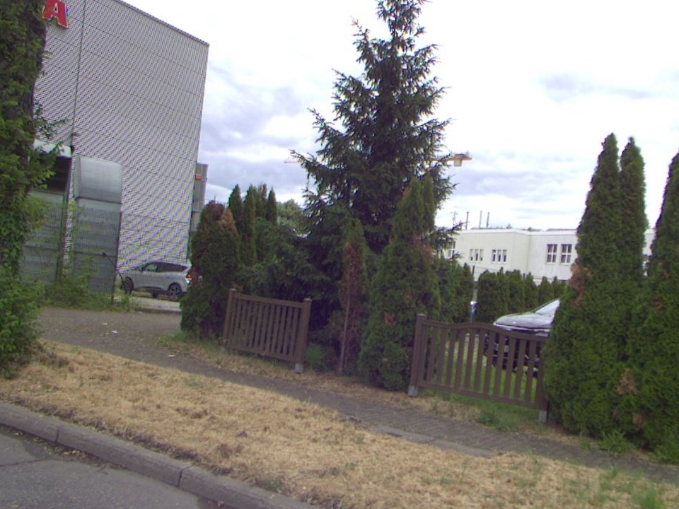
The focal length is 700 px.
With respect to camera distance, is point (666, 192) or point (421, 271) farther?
point (421, 271)

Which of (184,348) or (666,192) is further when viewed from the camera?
(184,348)

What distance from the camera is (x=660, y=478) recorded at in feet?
21.7

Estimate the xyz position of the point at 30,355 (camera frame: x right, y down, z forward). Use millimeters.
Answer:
(-3391, 1086, 7853)

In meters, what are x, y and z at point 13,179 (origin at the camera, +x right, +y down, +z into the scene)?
(-3.52, -0.77, 7.89)

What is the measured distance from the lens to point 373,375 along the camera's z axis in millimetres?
9987

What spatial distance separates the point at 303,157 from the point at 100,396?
7323 mm

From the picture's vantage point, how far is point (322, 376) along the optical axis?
35.6ft

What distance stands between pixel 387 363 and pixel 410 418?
4.50 ft

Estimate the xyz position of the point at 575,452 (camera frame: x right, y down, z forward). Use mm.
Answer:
(2635, 2114, 7504)

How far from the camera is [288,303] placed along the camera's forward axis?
474 inches

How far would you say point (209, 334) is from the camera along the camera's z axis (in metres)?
13.4

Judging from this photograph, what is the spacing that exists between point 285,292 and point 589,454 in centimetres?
652

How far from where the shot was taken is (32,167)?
26.8 ft

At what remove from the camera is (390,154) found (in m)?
13.3

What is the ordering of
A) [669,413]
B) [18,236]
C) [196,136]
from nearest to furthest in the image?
1. [669,413]
2. [18,236]
3. [196,136]

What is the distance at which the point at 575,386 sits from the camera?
7.98m

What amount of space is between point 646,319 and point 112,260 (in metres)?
16.7

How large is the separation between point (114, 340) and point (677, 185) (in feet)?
32.9

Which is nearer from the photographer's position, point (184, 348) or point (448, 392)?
point (448, 392)

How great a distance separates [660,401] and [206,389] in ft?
16.6

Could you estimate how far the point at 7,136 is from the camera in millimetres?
7946

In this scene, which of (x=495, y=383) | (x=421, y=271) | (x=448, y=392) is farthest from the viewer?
(x=495, y=383)
